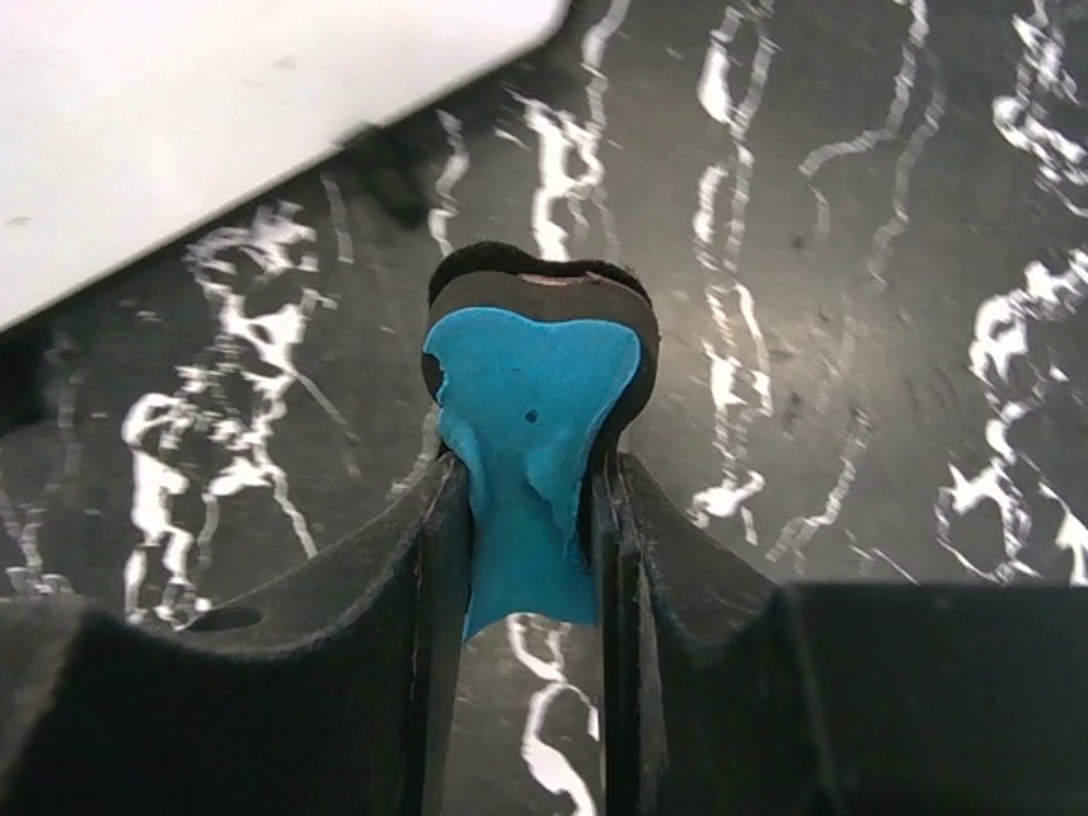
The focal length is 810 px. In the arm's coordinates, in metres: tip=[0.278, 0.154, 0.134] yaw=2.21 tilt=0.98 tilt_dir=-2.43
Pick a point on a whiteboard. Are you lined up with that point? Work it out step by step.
Whiteboard: at (69, 79)
Going straight down, the gripper lands at: (534, 470)
Error right in the picture: about -0.129 m
Error up in the picture: about 0.102 m
Picture right, in the arm's axes = (cos(yaw), sin(yaw)) = (cos(2.21), sin(2.21)) = (-0.597, 0.803)
Picture up, in the arm's axes = (-sin(yaw), cos(yaw)) = (-0.803, -0.597)
Move = error right * picture right + error up * picture up = -0.129 * (-0.597, 0.803) + 0.102 * (-0.803, -0.597) = (-0.005, -0.164) m
New position = tip + move = (0.278, 0.154) + (-0.005, -0.164) = (0.273, -0.010) m
Distance to move = sqrt((-0.005)^2 + (-0.164)^2) = 0.164 m
Lined up (within 0.02 m)? 0.164 >= 0.02, so no
